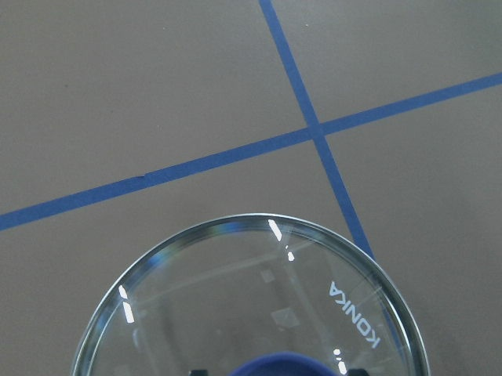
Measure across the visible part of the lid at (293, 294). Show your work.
True size: about 16.2 cm
Edge pixels: (106, 294), (399, 294)
Size in the image = 399 - 106 = 293 px
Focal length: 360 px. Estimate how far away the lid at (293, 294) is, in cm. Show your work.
Depth = focal length * true size / size in the image = 360 * 16.2 / 293 = 19.9 cm
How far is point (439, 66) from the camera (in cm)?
31.4
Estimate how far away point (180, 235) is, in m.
0.21
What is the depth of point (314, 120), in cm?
28.4
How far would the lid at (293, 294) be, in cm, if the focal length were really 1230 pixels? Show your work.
Depth = focal length * true size / size in the image = 1230 * 16.2 / 293 = 68.0 cm
